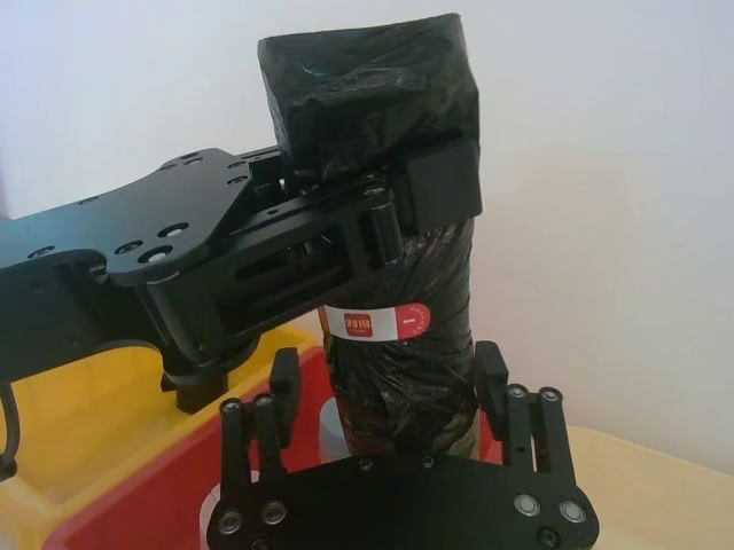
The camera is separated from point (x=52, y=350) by 0.092 m.
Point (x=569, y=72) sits 0.284 m from the camera.
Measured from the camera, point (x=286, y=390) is 0.156 m away.
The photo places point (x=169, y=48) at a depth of 0.451 m.
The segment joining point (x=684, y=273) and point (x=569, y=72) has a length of 0.150 m.
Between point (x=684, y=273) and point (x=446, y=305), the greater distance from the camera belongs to point (x=684, y=273).
